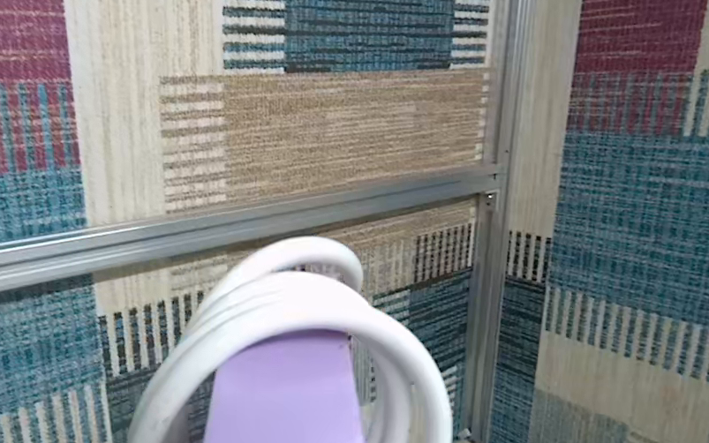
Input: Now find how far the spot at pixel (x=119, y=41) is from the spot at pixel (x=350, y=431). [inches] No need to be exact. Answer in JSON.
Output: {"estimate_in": 17}
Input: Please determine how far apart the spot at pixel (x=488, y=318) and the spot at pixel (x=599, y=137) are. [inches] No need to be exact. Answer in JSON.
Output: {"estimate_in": 11}
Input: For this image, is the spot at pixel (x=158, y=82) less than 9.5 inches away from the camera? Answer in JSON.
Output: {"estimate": false}
